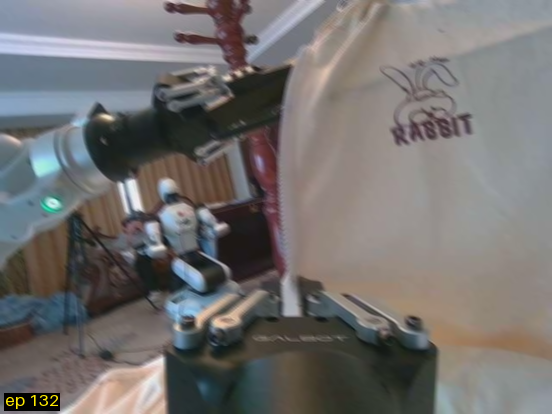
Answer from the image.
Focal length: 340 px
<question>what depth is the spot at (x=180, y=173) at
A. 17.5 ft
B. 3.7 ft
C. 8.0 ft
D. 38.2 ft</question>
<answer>A. 17.5 ft</answer>
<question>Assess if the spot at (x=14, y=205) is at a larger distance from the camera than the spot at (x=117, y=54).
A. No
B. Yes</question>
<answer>A. No</answer>
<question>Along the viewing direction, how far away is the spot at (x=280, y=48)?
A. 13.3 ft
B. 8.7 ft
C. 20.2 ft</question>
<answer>A. 13.3 ft</answer>
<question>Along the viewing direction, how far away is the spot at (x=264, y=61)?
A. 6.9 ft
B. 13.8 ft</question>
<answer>B. 13.8 ft</answer>
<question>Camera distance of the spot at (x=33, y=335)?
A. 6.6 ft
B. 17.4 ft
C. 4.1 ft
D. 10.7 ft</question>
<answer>D. 10.7 ft</answer>
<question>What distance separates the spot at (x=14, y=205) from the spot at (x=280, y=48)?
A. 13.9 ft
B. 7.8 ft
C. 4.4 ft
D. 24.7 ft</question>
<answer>A. 13.9 ft</answer>
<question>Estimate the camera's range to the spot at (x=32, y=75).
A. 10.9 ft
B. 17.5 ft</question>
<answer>A. 10.9 ft</answer>
